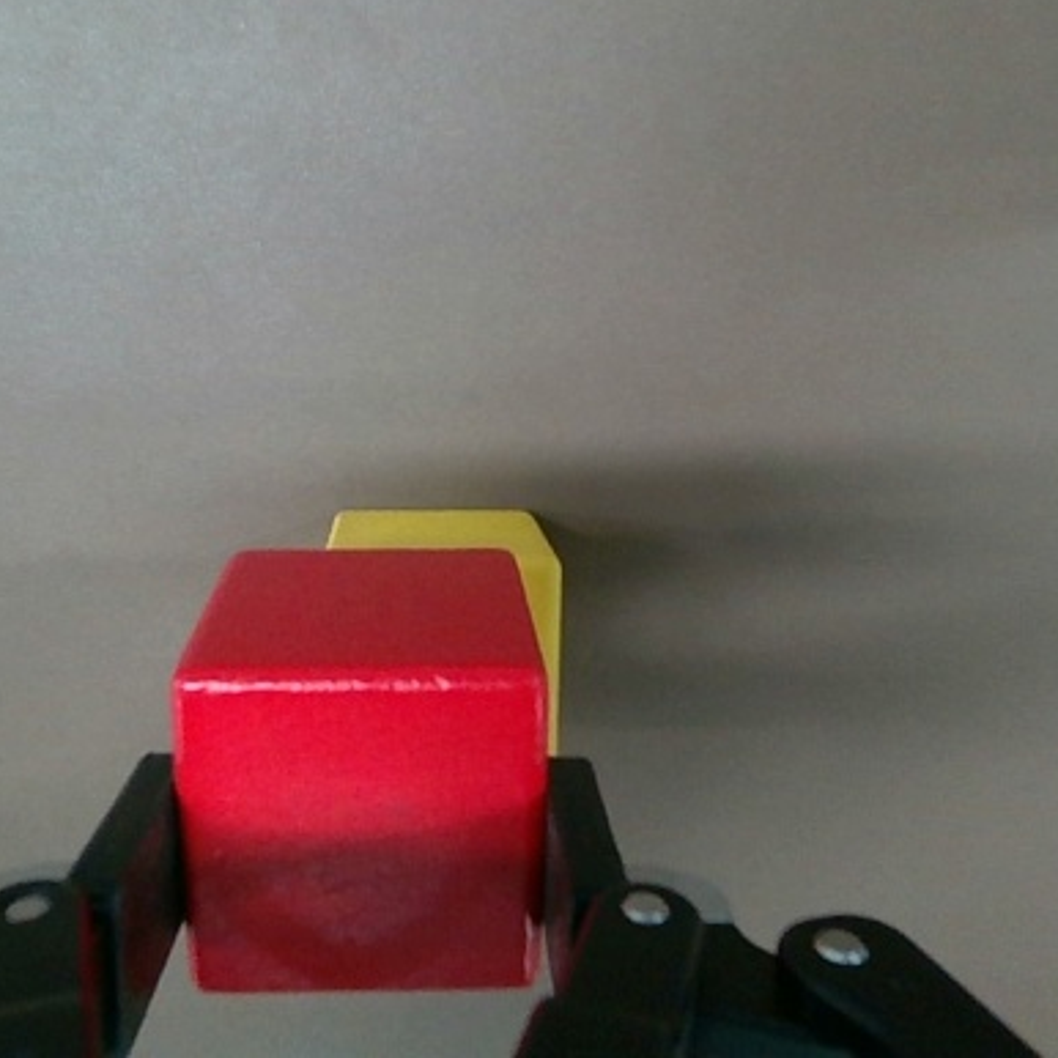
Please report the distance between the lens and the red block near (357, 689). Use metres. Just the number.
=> 0.143
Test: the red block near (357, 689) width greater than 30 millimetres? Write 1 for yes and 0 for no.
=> 1
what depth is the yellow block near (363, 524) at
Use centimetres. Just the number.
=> 25.2
